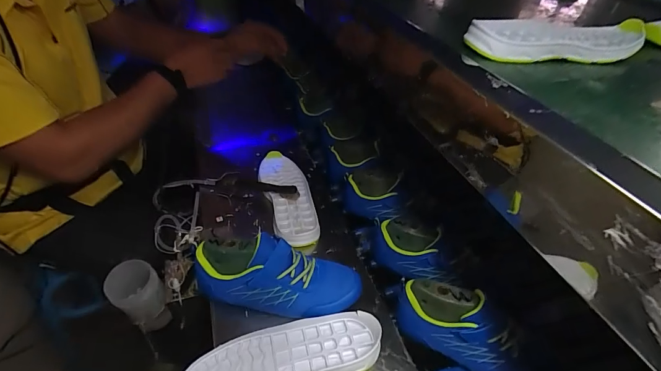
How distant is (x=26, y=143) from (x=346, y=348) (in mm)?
565

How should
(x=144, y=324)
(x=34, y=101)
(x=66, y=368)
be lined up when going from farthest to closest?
(x=66, y=368) → (x=144, y=324) → (x=34, y=101)

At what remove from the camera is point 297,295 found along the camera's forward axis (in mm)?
486

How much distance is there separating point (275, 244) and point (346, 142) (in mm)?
394

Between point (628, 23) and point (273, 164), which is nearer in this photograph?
point (628, 23)

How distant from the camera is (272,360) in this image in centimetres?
45.0

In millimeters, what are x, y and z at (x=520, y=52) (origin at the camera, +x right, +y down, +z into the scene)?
(219, -153, 410)

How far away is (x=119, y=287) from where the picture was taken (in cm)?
54.8

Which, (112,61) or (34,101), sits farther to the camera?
(112,61)

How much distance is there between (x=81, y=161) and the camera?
58.0 cm

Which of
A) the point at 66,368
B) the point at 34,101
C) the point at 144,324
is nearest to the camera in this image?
the point at 34,101

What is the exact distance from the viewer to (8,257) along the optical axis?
31.34 inches

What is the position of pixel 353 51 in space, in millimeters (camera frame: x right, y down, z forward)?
(63, -374, 992)

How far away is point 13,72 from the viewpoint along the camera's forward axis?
51.0cm

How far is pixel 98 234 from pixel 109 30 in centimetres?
44.7

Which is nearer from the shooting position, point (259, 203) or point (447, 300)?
point (447, 300)

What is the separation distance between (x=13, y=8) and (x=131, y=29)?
0.729 ft

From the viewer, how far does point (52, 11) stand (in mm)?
628

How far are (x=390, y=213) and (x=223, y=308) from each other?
0.341 metres

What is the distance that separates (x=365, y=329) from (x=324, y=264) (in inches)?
4.15

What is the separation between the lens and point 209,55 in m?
0.707

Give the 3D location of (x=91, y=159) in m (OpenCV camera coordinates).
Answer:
(-0.389, -0.042, 0.578)

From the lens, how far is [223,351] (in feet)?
1.471
